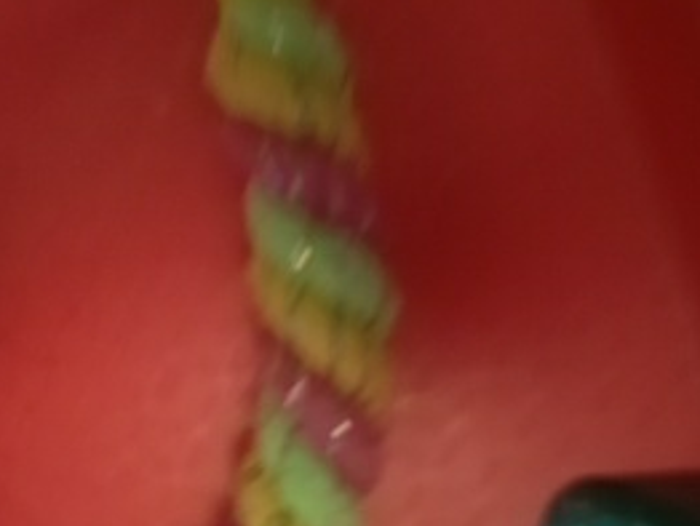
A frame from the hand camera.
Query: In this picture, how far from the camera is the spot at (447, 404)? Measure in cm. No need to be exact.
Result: About 13 centimetres.
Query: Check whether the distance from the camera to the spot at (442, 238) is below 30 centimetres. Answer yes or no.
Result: yes
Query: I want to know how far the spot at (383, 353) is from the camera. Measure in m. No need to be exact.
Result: Somewhere near 0.12 metres.
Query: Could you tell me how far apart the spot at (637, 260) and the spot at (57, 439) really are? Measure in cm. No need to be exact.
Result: Around 9 centimetres.
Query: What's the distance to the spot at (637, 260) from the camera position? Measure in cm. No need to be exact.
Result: Roughly 13 centimetres from the viewpoint.
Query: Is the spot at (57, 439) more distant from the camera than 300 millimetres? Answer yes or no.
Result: no
